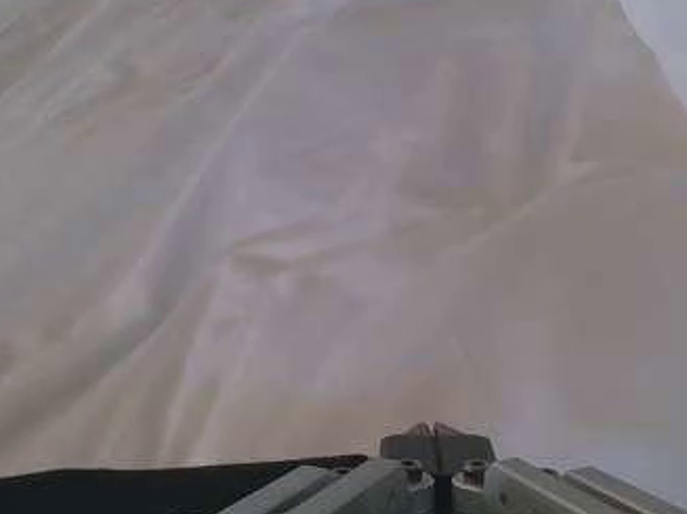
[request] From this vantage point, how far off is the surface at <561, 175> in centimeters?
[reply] The z-distance from the camera to the surface at <561, 175> is 37.8 cm.
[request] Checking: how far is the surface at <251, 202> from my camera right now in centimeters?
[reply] Seen from the camera, the surface at <251, 202> lies at a depth of 44.5 cm.
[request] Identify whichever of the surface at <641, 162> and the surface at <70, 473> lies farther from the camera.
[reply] From the camera's viewpoint, the farther of the surface at <641, 162> and the surface at <70, 473> is the surface at <641, 162>.
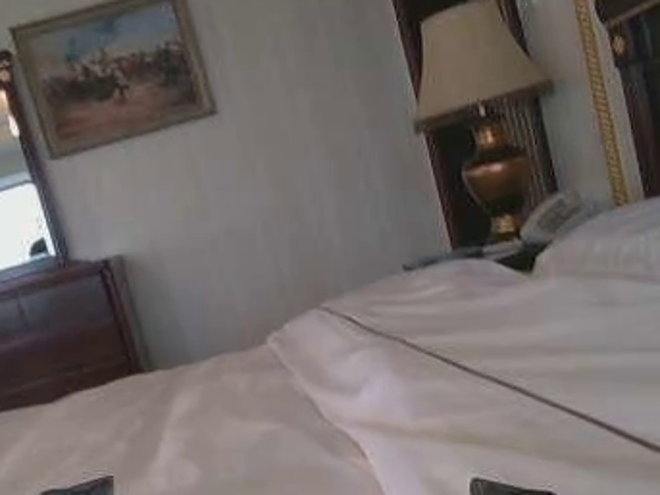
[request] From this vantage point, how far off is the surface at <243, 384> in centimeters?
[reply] The z-distance from the camera to the surface at <243, 384> is 117.3 cm.
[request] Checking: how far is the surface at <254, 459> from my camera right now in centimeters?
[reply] Seen from the camera, the surface at <254, 459> lies at a depth of 82.7 cm.
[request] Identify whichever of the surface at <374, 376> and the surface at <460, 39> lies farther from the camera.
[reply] From the camera's viewpoint, the farther of the surface at <374, 376> and the surface at <460, 39> is the surface at <460, 39>.
